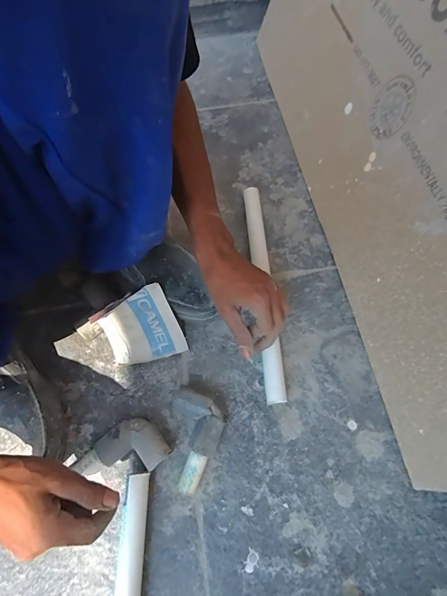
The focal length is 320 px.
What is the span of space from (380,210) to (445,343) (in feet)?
0.59

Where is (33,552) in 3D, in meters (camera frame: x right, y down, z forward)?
(-0.148, 0.198, 0.250)

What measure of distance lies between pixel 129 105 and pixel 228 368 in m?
0.33

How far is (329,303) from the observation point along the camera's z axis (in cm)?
47.0

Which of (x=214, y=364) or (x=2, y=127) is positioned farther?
(x=214, y=364)

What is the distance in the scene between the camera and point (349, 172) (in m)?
0.46

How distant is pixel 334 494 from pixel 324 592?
9.1cm

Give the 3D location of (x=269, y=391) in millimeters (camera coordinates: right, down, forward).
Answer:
(57, 117, 402)

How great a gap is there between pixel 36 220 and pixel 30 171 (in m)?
0.07

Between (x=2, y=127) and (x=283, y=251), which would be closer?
(x=2, y=127)

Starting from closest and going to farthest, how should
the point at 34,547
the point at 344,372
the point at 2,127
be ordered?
the point at 2,127
the point at 34,547
the point at 344,372

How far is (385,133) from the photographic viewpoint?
0.40m

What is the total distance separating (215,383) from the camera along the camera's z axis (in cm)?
42.6

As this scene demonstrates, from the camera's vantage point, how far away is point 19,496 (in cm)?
25.0

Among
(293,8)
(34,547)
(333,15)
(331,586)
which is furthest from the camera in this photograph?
(293,8)

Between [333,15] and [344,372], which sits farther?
[333,15]

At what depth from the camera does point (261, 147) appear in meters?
0.60

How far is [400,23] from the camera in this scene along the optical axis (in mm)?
378

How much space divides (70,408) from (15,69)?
1.239ft

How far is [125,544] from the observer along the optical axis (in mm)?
338

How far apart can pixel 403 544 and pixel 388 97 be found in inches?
20.43

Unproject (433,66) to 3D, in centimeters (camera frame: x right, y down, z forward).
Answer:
(22.3, -24.6, 34.0)

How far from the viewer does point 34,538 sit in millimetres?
248
